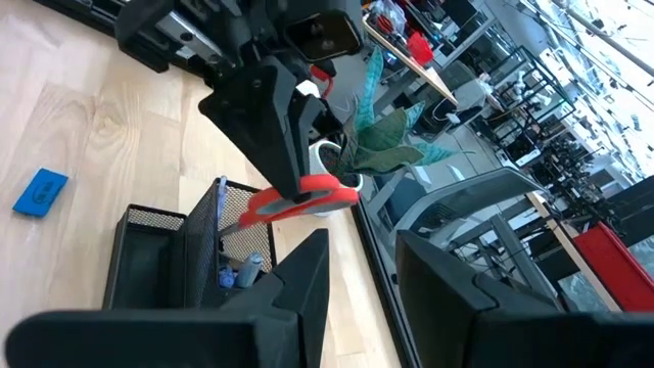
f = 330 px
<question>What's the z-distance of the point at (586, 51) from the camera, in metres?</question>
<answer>4.25 m</answer>
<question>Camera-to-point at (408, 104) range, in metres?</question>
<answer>3.17 m</answer>
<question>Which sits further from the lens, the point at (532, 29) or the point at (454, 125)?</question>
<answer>The point at (532, 29)</answer>
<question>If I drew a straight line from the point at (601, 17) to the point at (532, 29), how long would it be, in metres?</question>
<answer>0.73 m</answer>
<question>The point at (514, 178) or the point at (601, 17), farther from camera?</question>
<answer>The point at (601, 17)</answer>
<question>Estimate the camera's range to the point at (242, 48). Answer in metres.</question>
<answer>0.19 m</answer>
